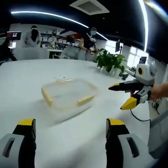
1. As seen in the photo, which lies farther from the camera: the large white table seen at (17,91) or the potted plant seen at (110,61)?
The potted plant is further away.
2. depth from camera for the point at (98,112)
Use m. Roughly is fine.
0.25 m from the camera.
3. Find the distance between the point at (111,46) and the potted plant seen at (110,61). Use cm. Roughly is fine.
About 503 cm.
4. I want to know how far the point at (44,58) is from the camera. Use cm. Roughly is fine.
The camera is 87 cm from the point at (44,58).
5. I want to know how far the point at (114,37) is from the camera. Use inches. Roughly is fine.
Close to 161 in.
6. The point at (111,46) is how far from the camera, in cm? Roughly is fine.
469 cm or so.
